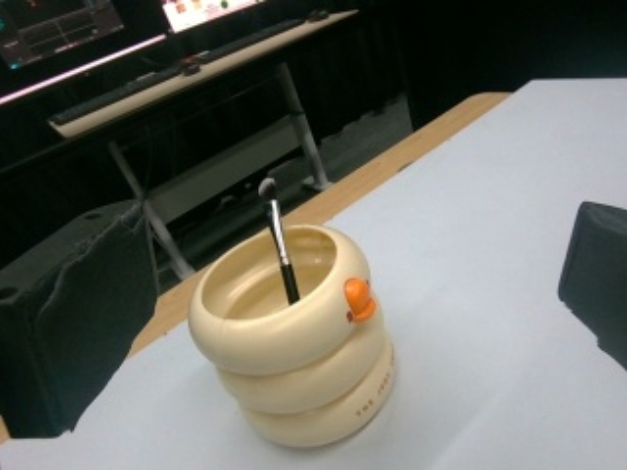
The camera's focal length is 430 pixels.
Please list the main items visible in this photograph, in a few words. Container, brush, tables, keyboard, screens, gripper jaws
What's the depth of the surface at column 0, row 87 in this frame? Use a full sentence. The surface at column 0, row 87 sits 1.323 metres from the camera.
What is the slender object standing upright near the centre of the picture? It is a brush with a dark handle and a silver-coloured metal section.
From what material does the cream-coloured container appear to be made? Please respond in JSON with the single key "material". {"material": "ceramic"}
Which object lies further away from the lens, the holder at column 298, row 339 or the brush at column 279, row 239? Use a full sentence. Measured from the camera, the farther of the holder at column 298, row 339 and the brush at column 279, row 239 is the brush.
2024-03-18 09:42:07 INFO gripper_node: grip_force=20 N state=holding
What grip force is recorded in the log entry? The recorded grip force is 20 N.
